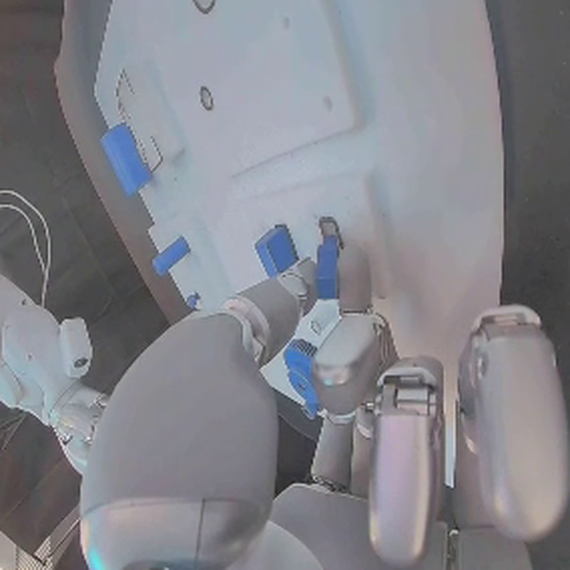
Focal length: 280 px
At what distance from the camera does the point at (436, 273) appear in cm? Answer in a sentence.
From the viewpoint of this photo, the point at (436, 273) is 11.4 centimetres away.

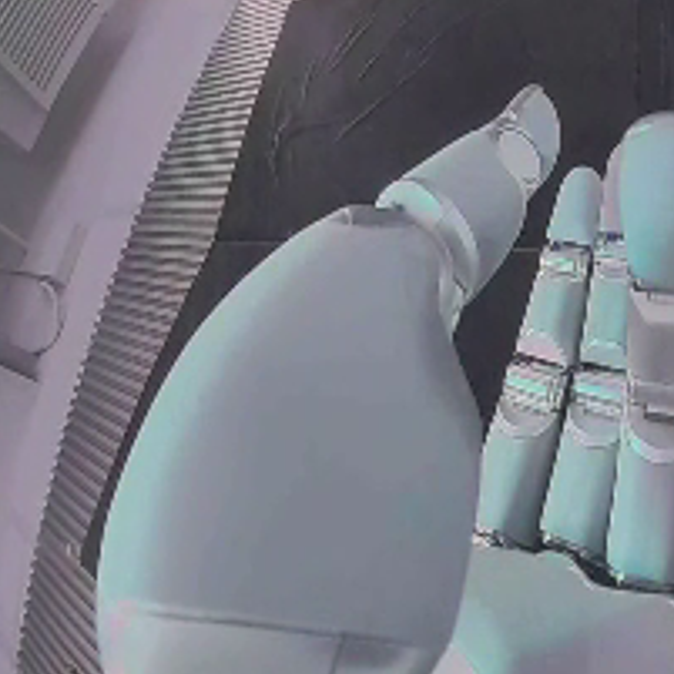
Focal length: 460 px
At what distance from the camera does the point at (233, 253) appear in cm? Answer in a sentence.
From the viewpoint of this photo, the point at (233, 253) is 117.8 centimetres away.

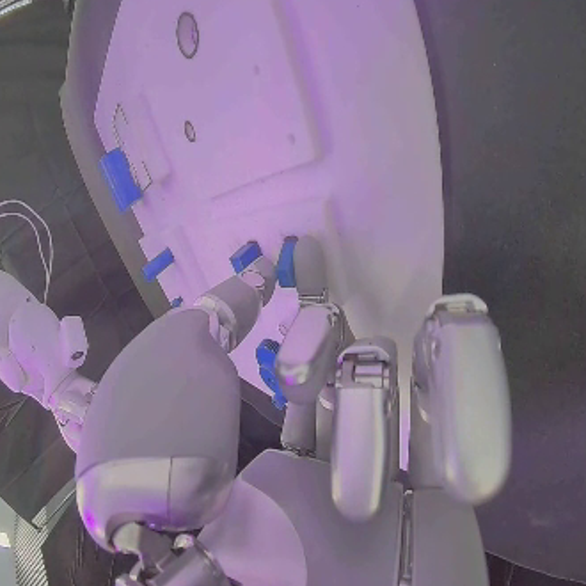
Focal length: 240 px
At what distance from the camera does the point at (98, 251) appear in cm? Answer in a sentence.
From the viewpoint of this photo, the point at (98, 251) is 91.1 centimetres away.

